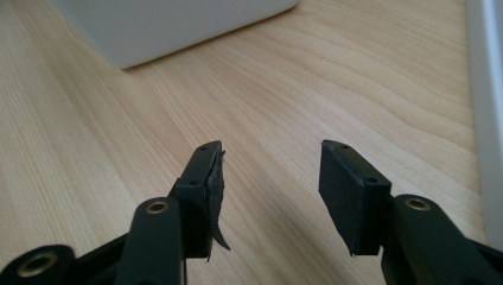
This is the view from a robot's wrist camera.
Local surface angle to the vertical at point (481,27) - 16°
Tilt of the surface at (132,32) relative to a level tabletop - 88°
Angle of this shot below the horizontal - 62°
